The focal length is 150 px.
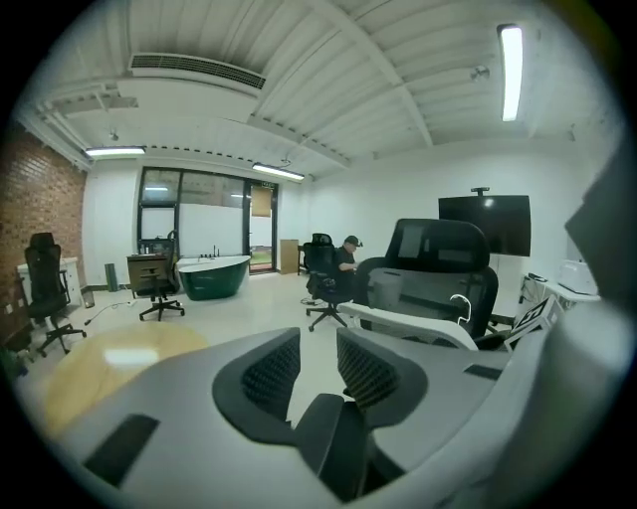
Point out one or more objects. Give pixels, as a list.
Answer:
- hanger (418, 322)

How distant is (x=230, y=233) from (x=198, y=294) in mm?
2456

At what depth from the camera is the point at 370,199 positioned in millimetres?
3611

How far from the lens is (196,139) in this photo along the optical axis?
8.319 feet

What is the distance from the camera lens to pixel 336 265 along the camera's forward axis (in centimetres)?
249.6

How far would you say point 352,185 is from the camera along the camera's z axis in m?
4.040

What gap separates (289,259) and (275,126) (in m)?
4.063

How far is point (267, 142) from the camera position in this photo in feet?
10.367

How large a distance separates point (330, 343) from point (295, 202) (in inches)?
192.05

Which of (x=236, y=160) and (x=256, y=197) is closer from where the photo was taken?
(x=236, y=160)

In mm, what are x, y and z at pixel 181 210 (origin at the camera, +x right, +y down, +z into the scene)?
(-3950, -1115, 3433)

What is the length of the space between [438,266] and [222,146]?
475.8cm

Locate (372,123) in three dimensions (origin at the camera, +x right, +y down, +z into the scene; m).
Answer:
(1.080, -2.467, 2.375)

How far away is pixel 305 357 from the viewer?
1488 millimetres

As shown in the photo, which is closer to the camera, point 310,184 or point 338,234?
point 338,234

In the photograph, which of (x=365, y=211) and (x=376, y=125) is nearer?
(x=376, y=125)

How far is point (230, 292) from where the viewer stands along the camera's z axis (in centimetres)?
300.0

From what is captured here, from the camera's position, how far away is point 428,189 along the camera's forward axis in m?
2.552
